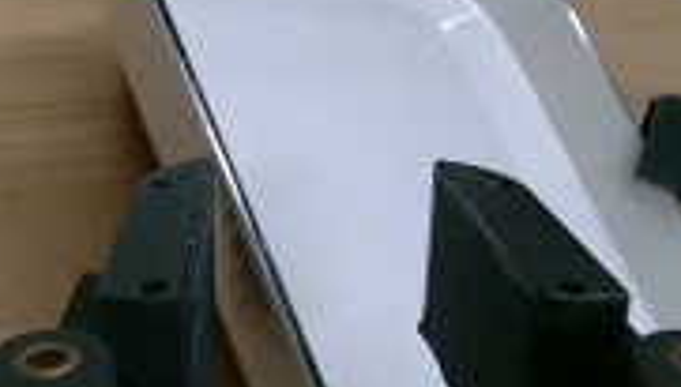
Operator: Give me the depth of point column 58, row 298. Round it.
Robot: 13 centimetres
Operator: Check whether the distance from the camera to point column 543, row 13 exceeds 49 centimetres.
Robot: no
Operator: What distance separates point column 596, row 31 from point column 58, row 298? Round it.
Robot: 27 centimetres
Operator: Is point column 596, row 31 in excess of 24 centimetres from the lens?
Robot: yes
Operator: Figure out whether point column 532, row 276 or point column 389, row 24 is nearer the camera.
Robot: point column 532, row 276
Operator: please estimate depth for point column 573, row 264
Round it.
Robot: 8 centimetres
